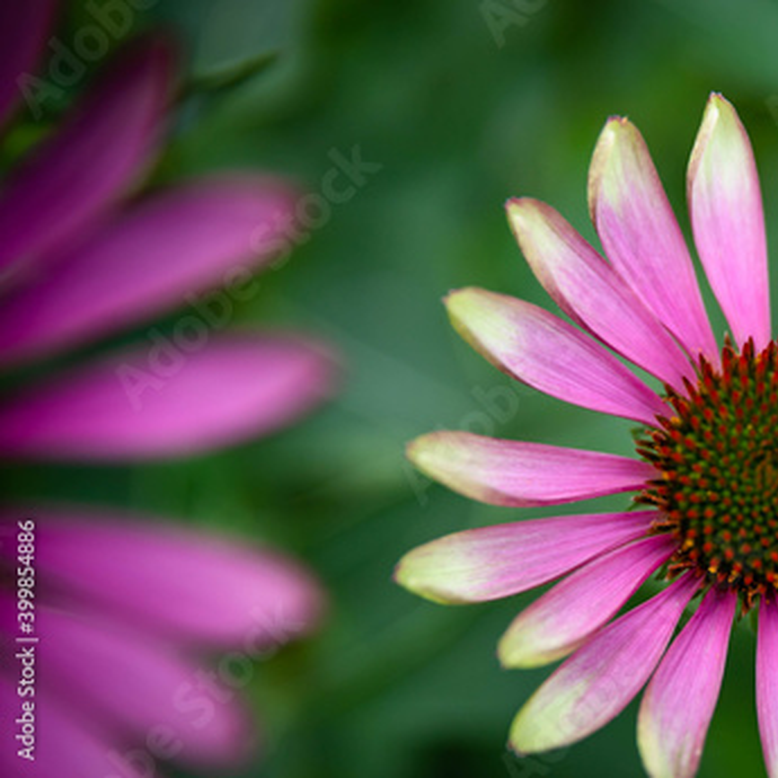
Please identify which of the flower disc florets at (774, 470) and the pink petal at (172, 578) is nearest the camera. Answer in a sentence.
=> In the depth comparison of the flower disc florets at (774, 470) and the pink petal at (172, 578), the closer one is the pink petal.
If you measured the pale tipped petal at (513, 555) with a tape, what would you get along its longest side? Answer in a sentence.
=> The estimated length of the pale tipped petal at (513, 555) is 2.8 centimeters.
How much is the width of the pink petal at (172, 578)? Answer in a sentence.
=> The estimated width of the pink petal at (172, 578) is 1.0 centimeters.
